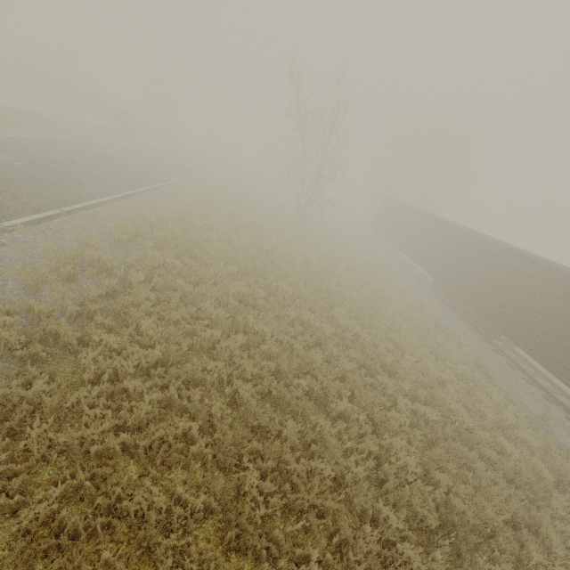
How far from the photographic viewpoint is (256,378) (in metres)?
6.86

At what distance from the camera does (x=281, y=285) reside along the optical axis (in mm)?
11688

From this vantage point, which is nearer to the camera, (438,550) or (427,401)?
(438,550)

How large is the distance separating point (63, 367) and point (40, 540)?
3.05m

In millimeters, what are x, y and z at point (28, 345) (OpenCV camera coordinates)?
(-4843, 1137, 5391)

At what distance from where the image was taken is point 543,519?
6.20m

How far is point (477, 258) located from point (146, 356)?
18272mm

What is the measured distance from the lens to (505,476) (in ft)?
24.5

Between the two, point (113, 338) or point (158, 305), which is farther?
point (158, 305)

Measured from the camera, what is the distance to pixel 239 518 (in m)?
4.18

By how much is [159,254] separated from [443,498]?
1031cm

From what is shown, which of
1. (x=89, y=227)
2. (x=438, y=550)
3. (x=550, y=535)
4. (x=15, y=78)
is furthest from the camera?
(x=15, y=78)

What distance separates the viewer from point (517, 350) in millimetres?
17125

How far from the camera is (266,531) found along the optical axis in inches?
179

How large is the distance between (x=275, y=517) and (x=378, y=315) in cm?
1074

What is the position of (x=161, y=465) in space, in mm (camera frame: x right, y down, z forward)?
(-2068, 3023, 4777)

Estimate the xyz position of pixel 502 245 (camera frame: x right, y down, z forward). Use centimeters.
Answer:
(1191, -217, 1559)

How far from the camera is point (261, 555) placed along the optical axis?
415 cm

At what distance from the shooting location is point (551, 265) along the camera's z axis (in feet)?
42.1

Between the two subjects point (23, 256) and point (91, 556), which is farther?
point (23, 256)

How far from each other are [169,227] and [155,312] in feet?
19.0

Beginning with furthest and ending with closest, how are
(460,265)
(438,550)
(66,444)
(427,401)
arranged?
1. (460,265)
2. (427,401)
3. (438,550)
4. (66,444)
